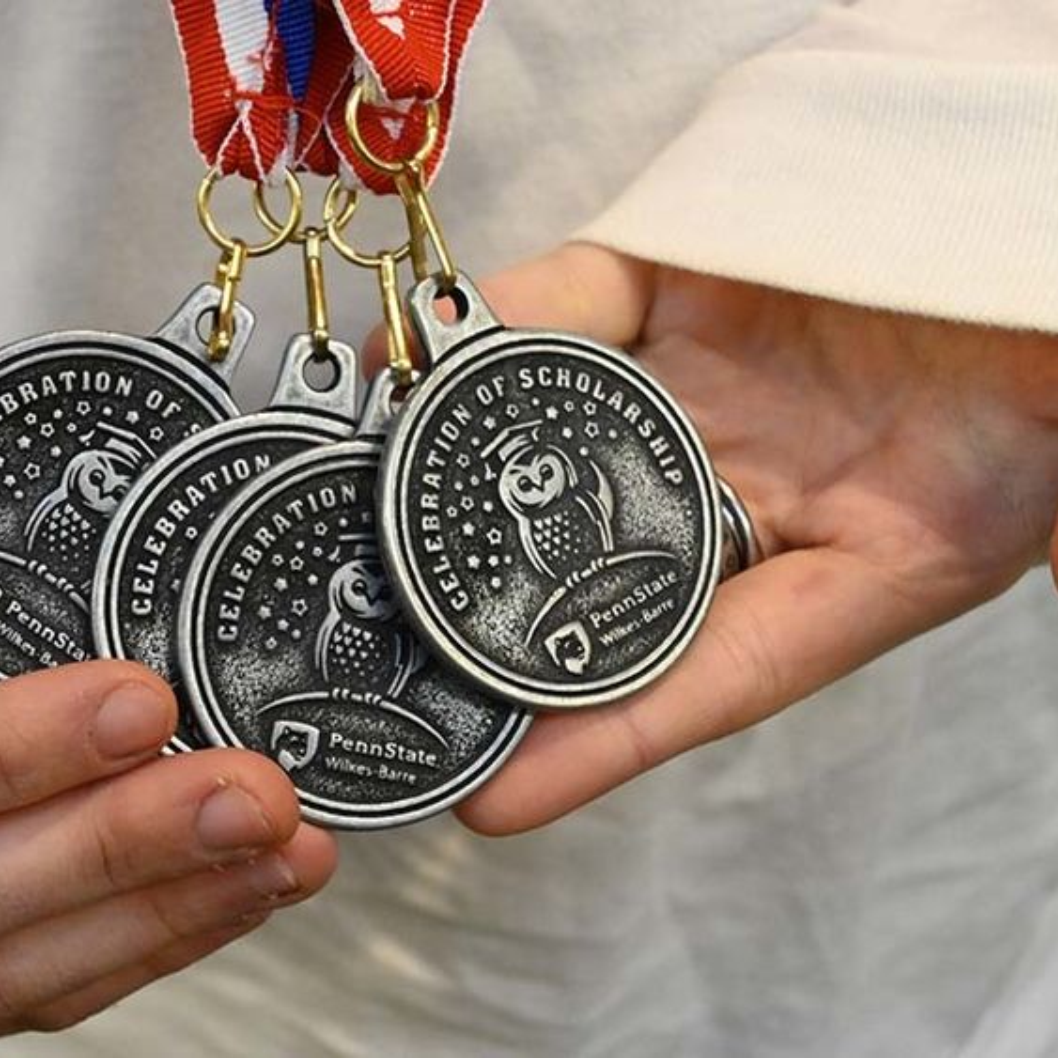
Operator: Tell me how far into the scene the silver medal @ (331,649) sits, measured from the camera. A rough figure will do. Answer in a sentence.
Robot: The silver medal @ (331,649) is at a depth of 43 centimetres.
Operator: Which is closest to the camera between the surface at (239,83) and the surface at (955,730)? Answer in a sentence.
Robot: Comparing how far the surface at (239,83) and the surface at (955,730) are from the camera, the nearer is the surface at (239,83).
Operator: How far away from the viewer does the surface at (100,519) sit? A rough figure will do. Answer in a sentence.
Robot: The distance from the camera to the surface at (100,519) comes out to 44 centimetres.
